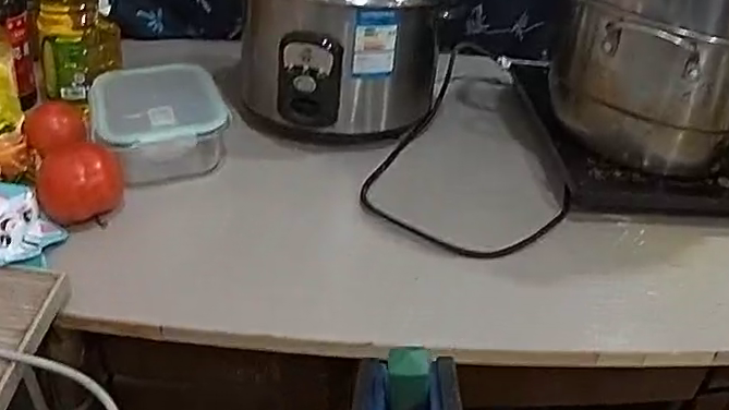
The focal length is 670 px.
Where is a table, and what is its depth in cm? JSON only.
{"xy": [515, 280], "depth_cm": 60.7}
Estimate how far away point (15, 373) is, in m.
0.413
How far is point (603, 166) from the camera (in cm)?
72.4
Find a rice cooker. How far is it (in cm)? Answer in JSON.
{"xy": [347, 19], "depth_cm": 69.4}
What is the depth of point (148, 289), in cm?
54.4
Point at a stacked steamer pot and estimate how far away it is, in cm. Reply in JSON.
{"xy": [679, 19], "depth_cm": 61.0}
